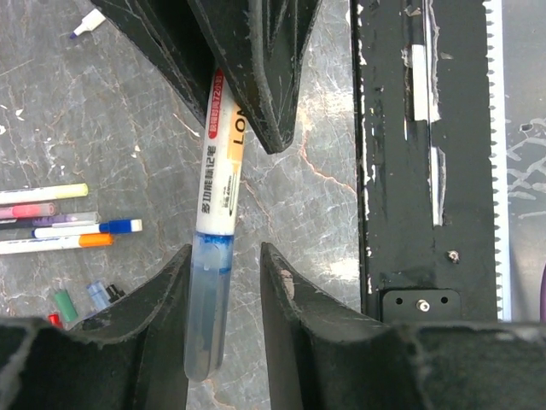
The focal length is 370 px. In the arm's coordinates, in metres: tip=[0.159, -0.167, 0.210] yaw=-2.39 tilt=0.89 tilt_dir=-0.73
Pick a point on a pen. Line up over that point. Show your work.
Pen: pixel (210, 273)
Going straight down, the gripper lands at: (227, 252)
Error right in the image ≈ 0.001 m
Error up in the image ≈ -0.001 m
Image right, in the arm's axes = (cos(yaw), sin(yaw)) = (cos(-2.39), sin(-2.39)) = (-0.731, -0.683)
Image up, in the arm's axes = (-sin(yaw), cos(yaw)) = (0.683, -0.731)
Move = error right * image right + error up * image up = 0.001 * (-0.731, -0.683) + (-0.001) * (0.683, -0.731) = (-0.001, 0.000) m
Goal = tip + move = (0.159, -0.167) + (-0.001, 0.000) = (0.158, -0.167) m
Distance to move = sqrt((-0.001)^2 + 0.000^2) = 0.001 m
Lined up already (within 0.02 m)? 0.001 < 0.02, so yes
